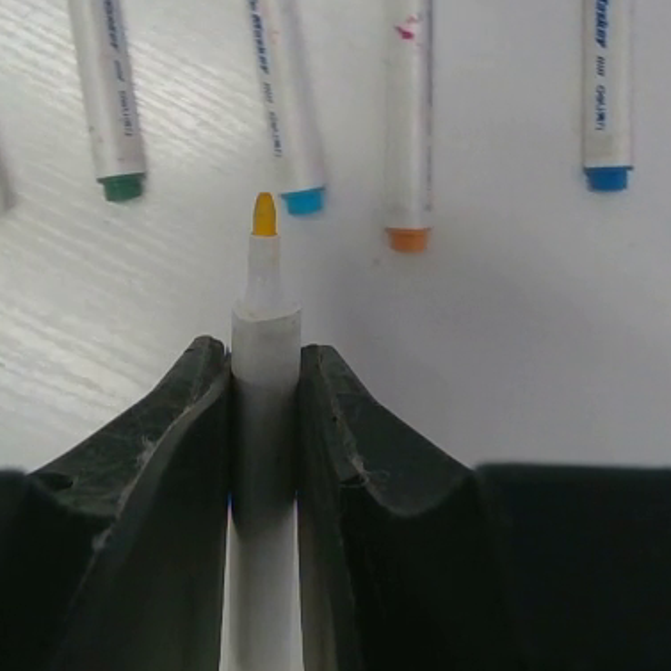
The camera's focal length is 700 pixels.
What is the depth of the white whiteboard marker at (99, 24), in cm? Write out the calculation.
Physical size ≈ 1.3 cm
Edges: (73, 28), (122, 21)
Size in the image = √((122 - 73)² + (28 - 21)²) = 49 px
Depth = focal length × physical size / size in the image = 700 × 1.3 / 49 = 18.6 cm
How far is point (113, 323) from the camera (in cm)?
20.3
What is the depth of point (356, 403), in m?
0.104
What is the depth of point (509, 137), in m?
0.200
